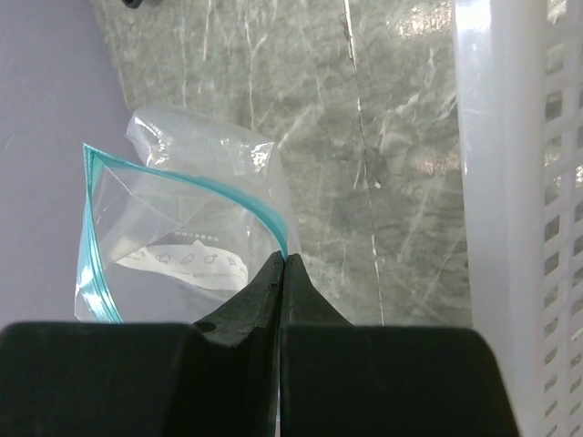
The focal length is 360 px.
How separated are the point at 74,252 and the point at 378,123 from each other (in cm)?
60.1

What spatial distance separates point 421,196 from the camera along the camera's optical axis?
0.227 meters

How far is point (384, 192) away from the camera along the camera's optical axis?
24.9cm

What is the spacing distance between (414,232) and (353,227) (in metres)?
0.056

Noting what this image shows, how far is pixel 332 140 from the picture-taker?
268 millimetres

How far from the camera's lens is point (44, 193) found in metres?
0.577

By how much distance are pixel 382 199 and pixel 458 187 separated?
0.192ft

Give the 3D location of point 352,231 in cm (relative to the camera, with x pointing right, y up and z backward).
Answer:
(4.4, -1.2, -29.1)

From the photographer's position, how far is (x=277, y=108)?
11.90 inches

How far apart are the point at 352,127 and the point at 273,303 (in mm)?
182

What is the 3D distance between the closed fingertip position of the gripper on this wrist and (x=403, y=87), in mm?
129

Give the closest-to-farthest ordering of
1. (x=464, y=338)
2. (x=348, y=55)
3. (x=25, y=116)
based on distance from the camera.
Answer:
(x=464, y=338) → (x=348, y=55) → (x=25, y=116)

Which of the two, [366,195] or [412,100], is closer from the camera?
[412,100]

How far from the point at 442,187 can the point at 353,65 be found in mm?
95

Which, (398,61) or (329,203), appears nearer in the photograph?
(398,61)

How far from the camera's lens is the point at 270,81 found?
0.972 ft

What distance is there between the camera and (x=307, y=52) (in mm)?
253

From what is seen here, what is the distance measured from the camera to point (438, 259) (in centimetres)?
23.6

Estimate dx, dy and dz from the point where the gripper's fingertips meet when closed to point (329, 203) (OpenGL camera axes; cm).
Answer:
(3.1, 2.9, -14.9)

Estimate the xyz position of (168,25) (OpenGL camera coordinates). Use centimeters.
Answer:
(-14.2, 20.9, -38.8)

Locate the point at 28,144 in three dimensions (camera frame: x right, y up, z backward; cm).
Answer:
(-42.2, 11.3, -55.3)

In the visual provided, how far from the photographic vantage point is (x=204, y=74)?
0.370m

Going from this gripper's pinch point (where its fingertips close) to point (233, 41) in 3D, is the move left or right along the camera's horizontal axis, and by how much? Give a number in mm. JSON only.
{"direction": "left", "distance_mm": 52}

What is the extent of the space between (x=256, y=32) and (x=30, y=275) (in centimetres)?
56.2

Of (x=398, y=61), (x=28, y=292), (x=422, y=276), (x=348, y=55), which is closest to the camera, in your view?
(x=398, y=61)

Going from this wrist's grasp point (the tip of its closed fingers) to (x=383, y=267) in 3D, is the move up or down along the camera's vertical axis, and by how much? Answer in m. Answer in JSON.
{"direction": "down", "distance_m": 0.021}

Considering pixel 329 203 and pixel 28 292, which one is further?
pixel 28 292
